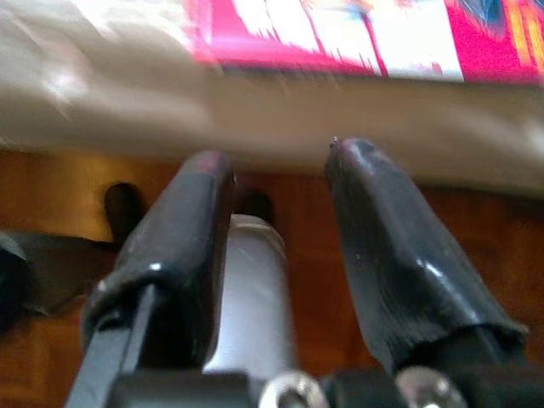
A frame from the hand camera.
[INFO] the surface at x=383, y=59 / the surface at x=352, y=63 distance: 1.8 cm
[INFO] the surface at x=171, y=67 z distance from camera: 20.4 cm
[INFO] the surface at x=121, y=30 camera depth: 19.8 cm
